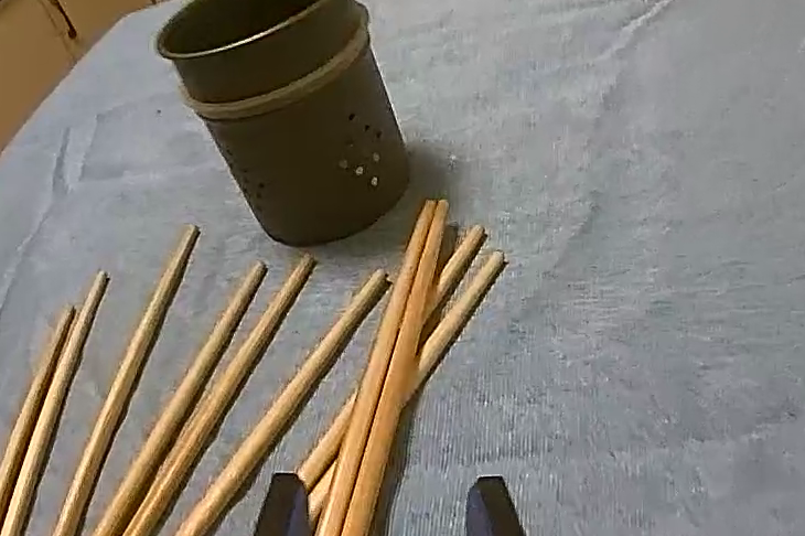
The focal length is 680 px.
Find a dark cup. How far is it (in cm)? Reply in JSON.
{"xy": [275, 62], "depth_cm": 22.0}
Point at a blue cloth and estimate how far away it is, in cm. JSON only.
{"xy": [765, 196], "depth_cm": 22.8}
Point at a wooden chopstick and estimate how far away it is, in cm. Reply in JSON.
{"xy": [109, 415], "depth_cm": 25.5}
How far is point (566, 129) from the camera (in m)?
0.287
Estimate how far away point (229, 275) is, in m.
0.294
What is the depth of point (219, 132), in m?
0.247
